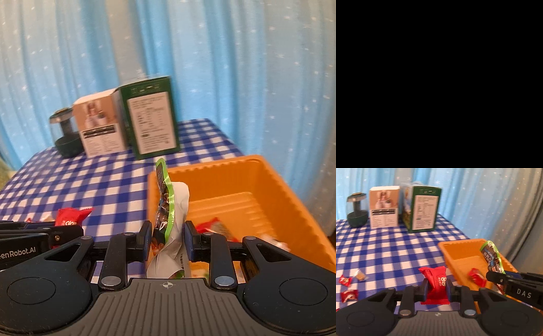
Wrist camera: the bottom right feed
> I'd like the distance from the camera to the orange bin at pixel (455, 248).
Approximately 36.1 centimeters
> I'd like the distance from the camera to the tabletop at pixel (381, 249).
Approximately 34.6 centimeters
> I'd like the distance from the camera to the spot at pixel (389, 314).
Approximately 5.3 centimeters
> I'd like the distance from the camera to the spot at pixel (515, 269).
Approximately 30.4 centimeters
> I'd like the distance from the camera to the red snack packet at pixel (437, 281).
Approximately 14.3 centimeters
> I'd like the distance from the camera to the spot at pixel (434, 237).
Approximately 47.0 centimeters
